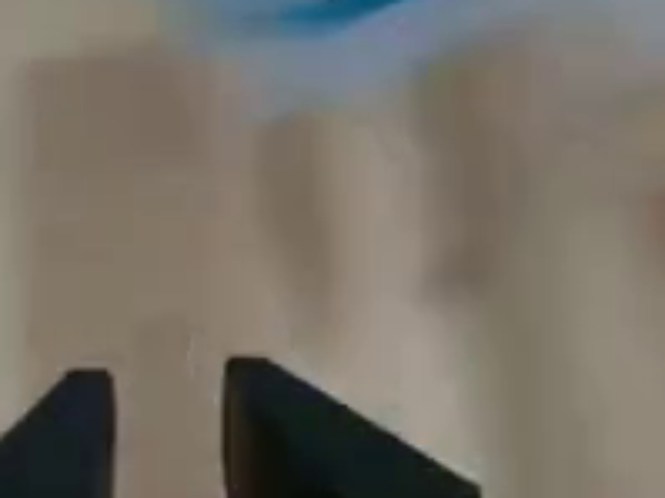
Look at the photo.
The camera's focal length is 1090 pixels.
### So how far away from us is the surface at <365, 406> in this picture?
22.5 cm

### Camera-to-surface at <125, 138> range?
24.6 cm

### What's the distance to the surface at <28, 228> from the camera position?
24.0 cm

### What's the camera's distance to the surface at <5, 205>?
24.2 cm

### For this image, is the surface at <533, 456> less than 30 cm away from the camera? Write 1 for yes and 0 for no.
1

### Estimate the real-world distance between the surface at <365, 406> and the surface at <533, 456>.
3.2 cm

